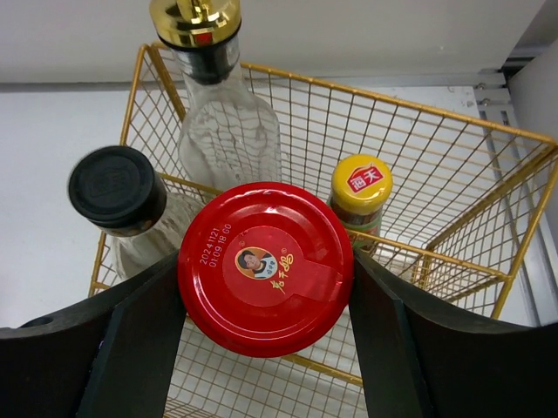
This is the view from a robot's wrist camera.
Where along the depth axis is pixel 199,68, counting from the camera in metres? Just the number. 0.145
Camera distance of pixel 319,356 in metres? Just the number. 0.356
Pixel 61,72: less than 0.3 m from camera? (yes/no) no
Would you say pixel 306,292 is behind pixel 434,104, depth-wise, from the camera's view? (yes/no) no
